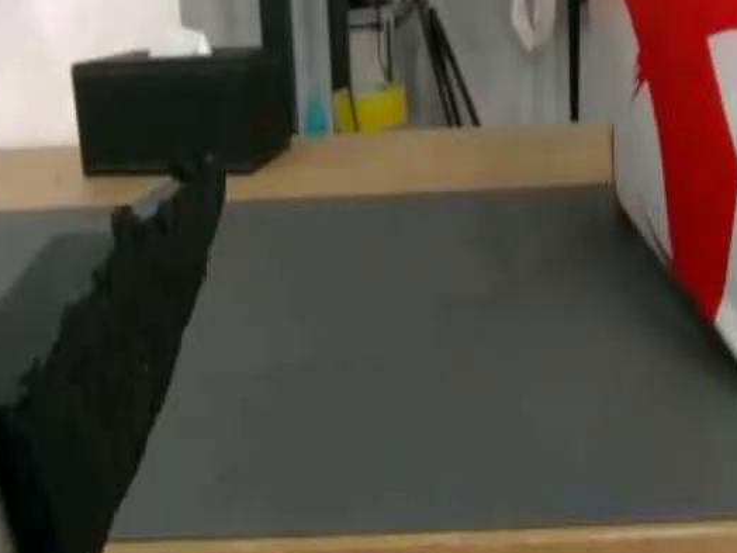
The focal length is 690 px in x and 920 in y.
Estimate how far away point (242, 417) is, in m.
0.33
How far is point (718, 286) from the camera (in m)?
0.33
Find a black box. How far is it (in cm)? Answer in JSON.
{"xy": [154, 114], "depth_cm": 71.7}
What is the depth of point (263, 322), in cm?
41.7
